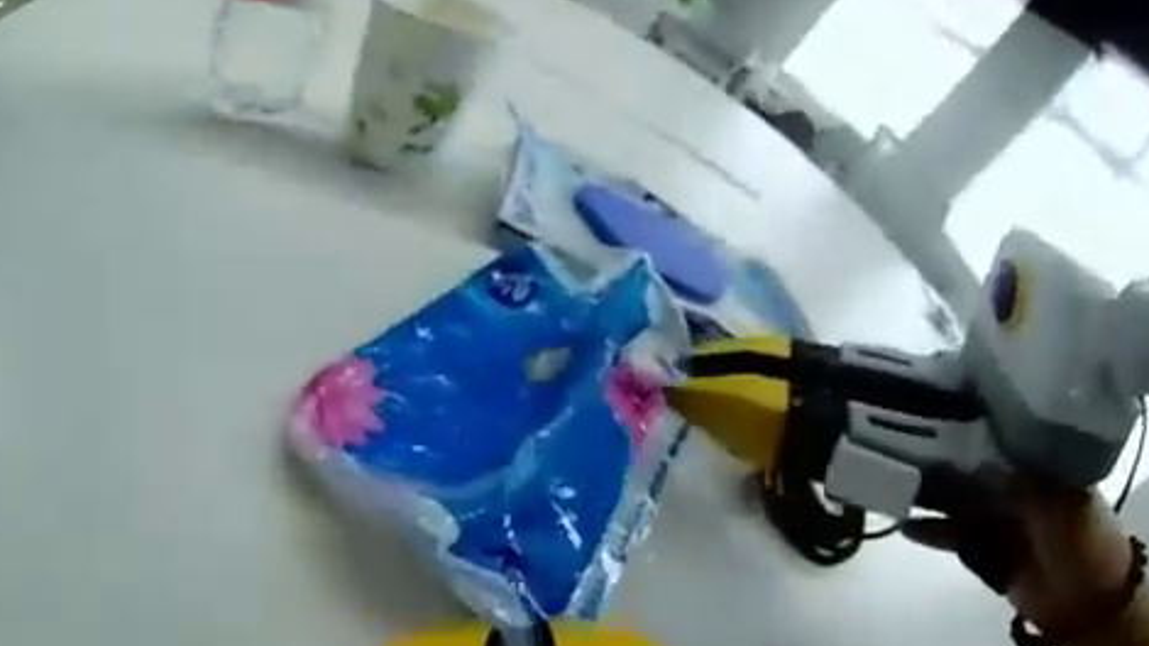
farther object (the paper cup near <416, 81> | the blue lid near <636, 228>)	blue lid
estimated 3D distance, the blue tissue pack near <490, 424> to the blue lid near <636, 228> (cm)	17.2
the blue tissue pack near <490, 424> depth value (cm)	16.1
the blue tissue pack near <490, 424> measured width (cm)	11.1
